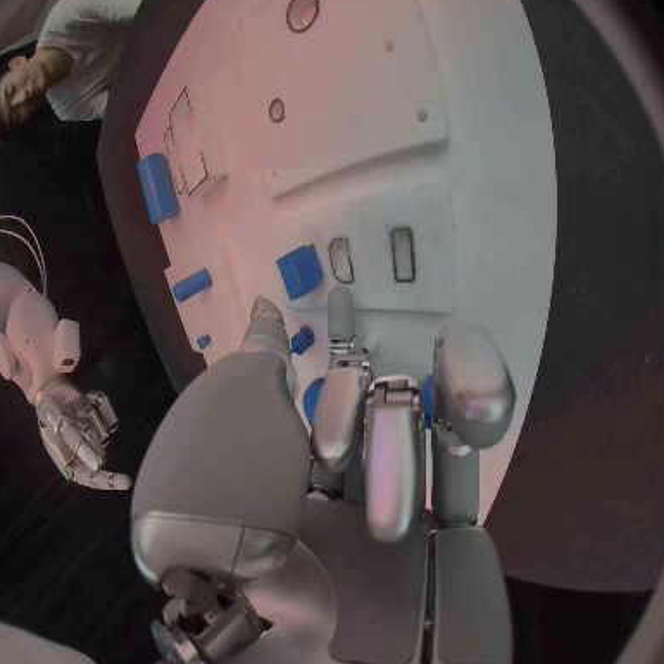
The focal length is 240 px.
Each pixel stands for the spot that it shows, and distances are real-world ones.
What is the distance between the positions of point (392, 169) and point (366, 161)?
0.01 meters

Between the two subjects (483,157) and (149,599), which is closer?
(483,157)

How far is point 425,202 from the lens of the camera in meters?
0.11

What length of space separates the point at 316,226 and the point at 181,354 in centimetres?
36.2

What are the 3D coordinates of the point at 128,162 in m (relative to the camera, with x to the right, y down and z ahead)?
(-0.320, -0.236, 0.265)

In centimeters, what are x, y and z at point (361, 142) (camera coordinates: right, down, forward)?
(1.7, -8.0, 11.3)

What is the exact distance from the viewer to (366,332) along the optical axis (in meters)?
0.16

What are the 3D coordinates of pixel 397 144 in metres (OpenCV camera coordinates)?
(0.034, -0.075, 0.105)

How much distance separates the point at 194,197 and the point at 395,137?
0.646 feet

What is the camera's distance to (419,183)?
0.366 feet

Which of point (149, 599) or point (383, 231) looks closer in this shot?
point (383, 231)

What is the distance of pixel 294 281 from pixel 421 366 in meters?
0.09

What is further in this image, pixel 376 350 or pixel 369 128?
pixel 376 350

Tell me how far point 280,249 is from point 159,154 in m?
0.18

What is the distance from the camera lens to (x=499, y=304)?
4.47 inches

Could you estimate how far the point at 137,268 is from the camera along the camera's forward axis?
0.38 m

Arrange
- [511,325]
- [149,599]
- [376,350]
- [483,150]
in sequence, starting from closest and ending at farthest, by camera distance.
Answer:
[483,150], [511,325], [376,350], [149,599]

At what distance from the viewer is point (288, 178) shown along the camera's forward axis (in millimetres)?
141

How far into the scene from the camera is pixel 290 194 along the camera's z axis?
152 millimetres

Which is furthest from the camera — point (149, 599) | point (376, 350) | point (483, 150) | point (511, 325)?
point (149, 599)

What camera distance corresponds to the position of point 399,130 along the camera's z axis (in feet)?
0.34

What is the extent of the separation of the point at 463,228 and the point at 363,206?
5.4 centimetres

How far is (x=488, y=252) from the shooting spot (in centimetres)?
10.8
